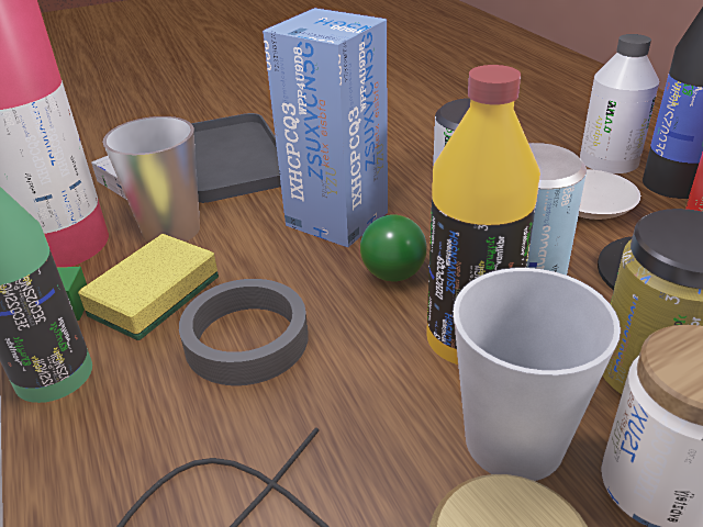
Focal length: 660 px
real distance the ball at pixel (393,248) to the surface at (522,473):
8.1 inches
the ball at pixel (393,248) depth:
21.1 inches
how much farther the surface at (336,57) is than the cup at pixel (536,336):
3.5 inches
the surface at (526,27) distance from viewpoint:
43.6 inches
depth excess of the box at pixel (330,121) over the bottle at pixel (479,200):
5.7 inches
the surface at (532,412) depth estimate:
14.0 inches
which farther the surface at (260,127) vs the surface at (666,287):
the surface at (260,127)
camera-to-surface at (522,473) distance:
15.8 inches
